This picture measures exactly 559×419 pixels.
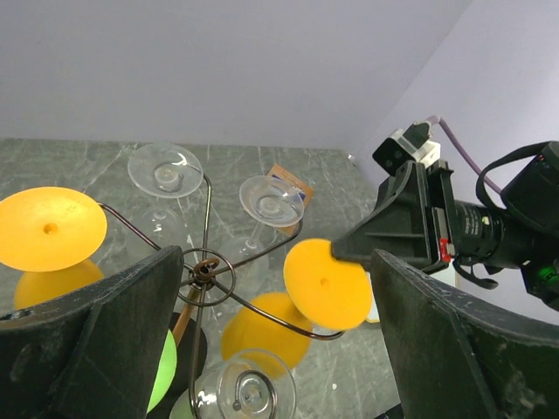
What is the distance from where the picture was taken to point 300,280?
0.253m

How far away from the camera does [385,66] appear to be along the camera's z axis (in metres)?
0.890

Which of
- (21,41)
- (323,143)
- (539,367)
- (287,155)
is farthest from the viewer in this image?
(323,143)

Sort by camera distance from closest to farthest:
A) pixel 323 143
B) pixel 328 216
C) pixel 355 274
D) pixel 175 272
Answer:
pixel 175 272 < pixel 355 274 < pixel 328 216 < pixel 323 143

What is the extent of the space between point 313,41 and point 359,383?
2.325 ft

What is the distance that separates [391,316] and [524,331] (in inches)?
2.14

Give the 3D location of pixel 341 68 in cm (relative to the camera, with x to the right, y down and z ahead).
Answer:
(15.7, -35.4, 84.2)

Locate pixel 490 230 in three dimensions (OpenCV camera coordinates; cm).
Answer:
(19.0, 1.6, 30.4)

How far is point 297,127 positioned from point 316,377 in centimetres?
64.2

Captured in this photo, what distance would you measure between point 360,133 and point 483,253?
0.840m

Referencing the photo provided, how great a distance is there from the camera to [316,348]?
0.642 metres

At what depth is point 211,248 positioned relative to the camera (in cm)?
69.3

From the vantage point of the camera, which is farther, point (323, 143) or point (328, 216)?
point (323, 143)

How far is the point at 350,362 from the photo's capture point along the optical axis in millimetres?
652

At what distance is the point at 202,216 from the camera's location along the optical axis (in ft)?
2.407

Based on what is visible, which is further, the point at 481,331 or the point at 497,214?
the point at 497,214

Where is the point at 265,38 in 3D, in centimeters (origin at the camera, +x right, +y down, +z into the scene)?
(-2.8, -35.8, 70.3)

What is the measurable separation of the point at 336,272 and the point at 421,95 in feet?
2.782

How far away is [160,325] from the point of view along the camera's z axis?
122 mm

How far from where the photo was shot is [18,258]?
0.224 m

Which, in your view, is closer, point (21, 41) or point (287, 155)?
point (21, 41)

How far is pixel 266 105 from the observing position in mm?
853

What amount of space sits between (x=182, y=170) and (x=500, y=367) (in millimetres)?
313
